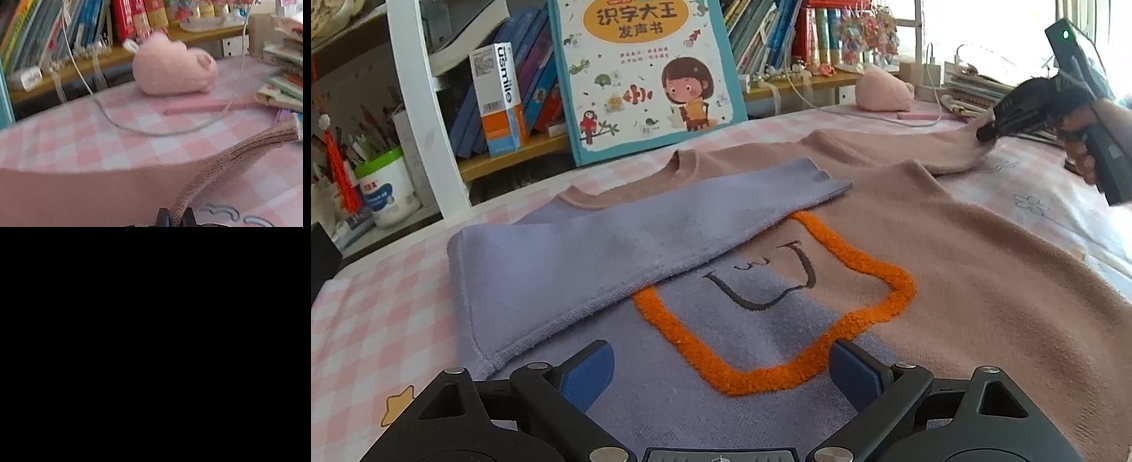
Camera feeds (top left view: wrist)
Q: Edge to edge, how wide is the pink plush pig at column 175, row 68? (Unit: metres)
A: approximately 0.105 meters
Q: Distance of the pink plush pig at column 175, row 68 relative to the pink sleeve at column 228, row 163? (Unit: metres)
A: approximately 0.228 meters
Q: The pink sleeve at column 228, row 163 and the pink plush pig at column 175, row 68: which is further from the camera?
A: the pink plush pig
